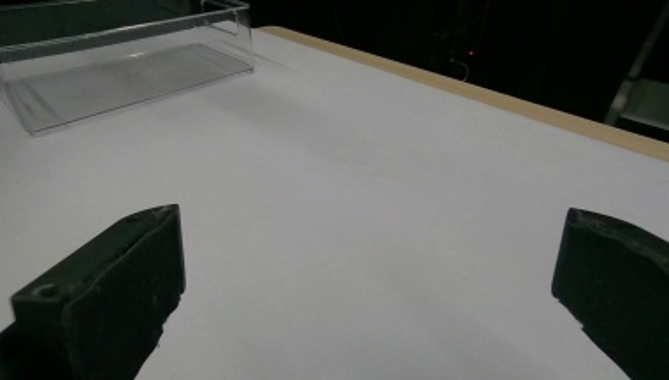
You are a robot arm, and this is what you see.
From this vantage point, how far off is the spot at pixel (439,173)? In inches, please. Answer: I'd estimate 12.1 inches.
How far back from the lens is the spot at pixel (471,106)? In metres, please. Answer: I'd estimate 0.412 metres.
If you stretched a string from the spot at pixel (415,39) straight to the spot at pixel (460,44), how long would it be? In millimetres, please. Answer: About 283 millimetres, straight-line.
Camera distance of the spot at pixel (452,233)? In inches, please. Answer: I'd estimate 10.0 inches.
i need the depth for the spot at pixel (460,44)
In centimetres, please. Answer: 150.6 centimetres or so.
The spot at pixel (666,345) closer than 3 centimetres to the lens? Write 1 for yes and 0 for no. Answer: 0
